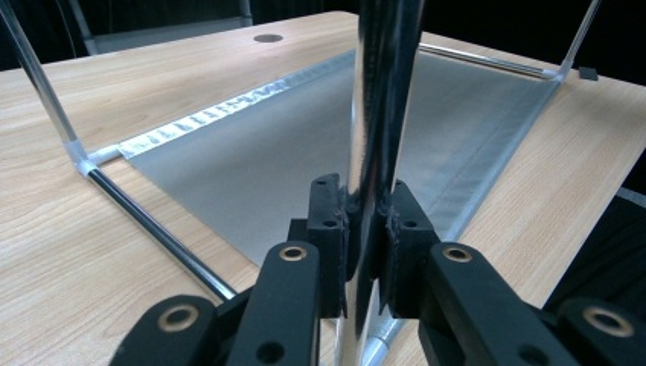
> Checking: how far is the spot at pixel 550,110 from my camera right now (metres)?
Around 0.371 m.
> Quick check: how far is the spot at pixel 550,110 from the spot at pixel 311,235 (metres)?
Around 0.401 m.
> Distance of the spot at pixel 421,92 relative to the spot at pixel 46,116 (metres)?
Around 0.410 m.
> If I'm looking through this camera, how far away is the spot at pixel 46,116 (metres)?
Around 0.337 m.
